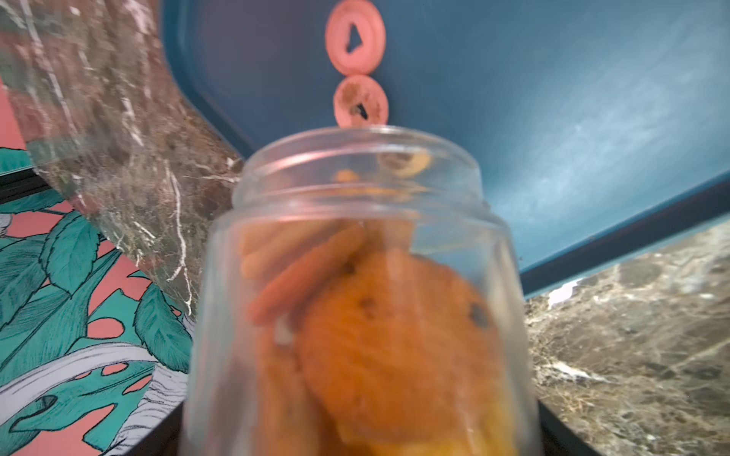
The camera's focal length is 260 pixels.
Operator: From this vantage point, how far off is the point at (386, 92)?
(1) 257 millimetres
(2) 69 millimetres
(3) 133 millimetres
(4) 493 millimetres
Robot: 3
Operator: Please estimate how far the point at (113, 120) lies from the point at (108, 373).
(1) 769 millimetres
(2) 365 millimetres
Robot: 2
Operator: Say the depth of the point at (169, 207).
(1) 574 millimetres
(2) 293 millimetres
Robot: 2
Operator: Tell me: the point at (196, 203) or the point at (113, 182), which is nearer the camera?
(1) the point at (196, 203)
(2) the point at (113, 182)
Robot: 1
